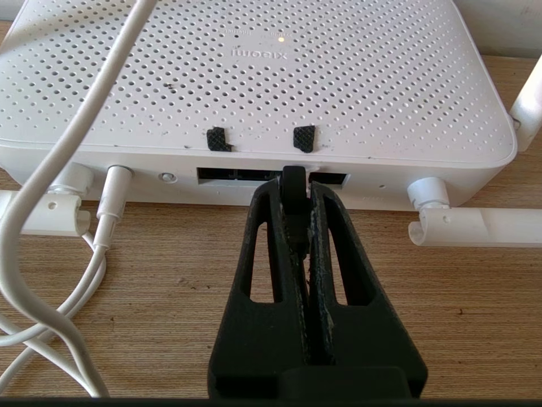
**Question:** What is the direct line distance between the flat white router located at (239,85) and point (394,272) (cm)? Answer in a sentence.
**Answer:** Between the flat white router located at (239,85) and point (394,272), the distance is 9.3 cm.

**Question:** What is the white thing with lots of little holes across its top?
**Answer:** A Xiaomi router

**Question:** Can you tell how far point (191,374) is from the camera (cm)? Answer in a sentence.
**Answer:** The estimated depth of point (191,374) from the camera is 12.0 cm.

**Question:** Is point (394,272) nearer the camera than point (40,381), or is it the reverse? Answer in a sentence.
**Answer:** Checking point (394,272) against point (40,381), the one with less depth is point (40,381).

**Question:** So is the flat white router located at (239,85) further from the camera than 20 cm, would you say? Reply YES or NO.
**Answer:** NO.

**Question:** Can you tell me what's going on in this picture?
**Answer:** A black gripper reaches toward the ports on the back of a white router with antennas, which sits on a wood-grain surface with white cables to the left.

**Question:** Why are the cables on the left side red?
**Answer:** The cables on the left aren't red; they are white.

